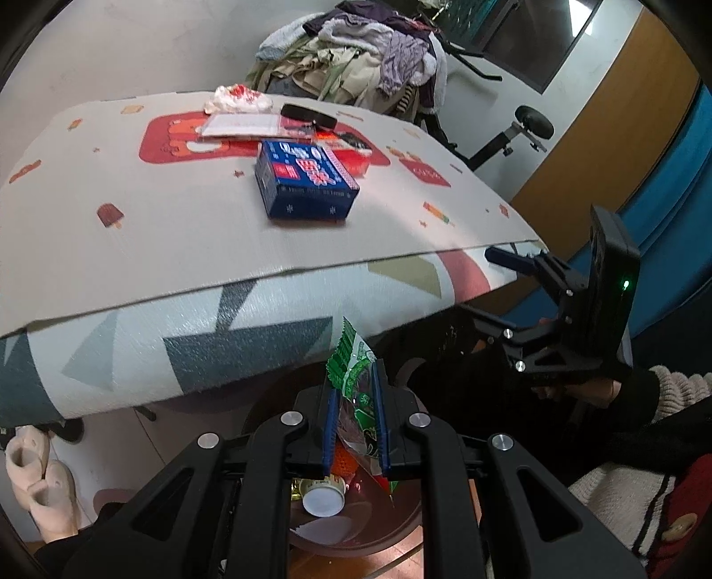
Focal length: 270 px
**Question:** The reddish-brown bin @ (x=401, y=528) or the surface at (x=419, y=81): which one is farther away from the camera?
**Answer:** The surface at (x=419, y=81)

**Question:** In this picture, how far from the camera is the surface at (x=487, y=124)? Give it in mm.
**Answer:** About 1174mm

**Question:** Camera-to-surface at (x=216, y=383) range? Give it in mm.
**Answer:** About 149mm

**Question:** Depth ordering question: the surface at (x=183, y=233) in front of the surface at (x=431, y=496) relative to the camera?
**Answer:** No

